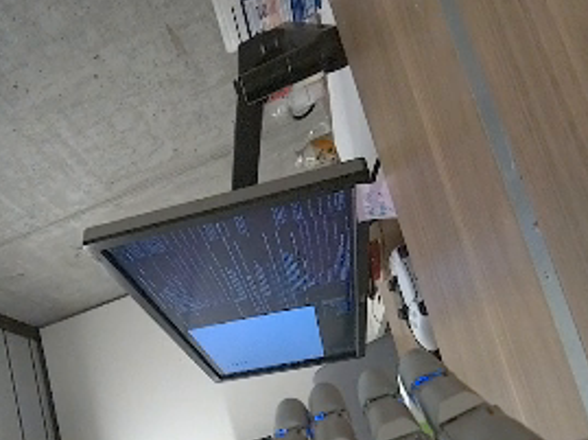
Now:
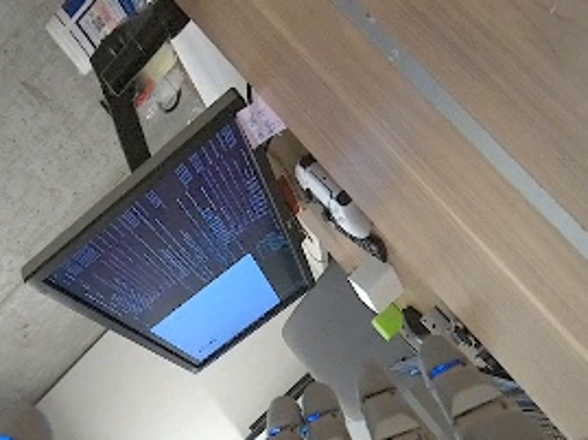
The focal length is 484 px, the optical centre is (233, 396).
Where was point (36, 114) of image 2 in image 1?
[168, 62]
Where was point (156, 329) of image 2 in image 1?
[194, 332]
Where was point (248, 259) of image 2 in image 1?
[309, 310]
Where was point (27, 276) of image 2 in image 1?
[89, 238]
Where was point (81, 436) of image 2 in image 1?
[91, 371]
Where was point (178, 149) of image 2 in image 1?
[284, 191]
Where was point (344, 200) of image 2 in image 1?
[422, 310]
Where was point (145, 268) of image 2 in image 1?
[206, 278]
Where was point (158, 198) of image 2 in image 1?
[245, 225]
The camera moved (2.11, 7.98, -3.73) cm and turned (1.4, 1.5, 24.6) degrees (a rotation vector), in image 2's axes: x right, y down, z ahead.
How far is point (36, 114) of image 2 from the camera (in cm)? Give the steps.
Same point in image 1: (168, 62)
Lens distortion: small, but non-square pixels can throw off triangulation
Depth by eye ≈ 132.1 cm
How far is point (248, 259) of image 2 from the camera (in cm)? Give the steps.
Same point in image 1: (309, 310)
Lens distortion: small, but non-square pixels can throw off triangulation
Depth by eye ≈ 95.0 cm
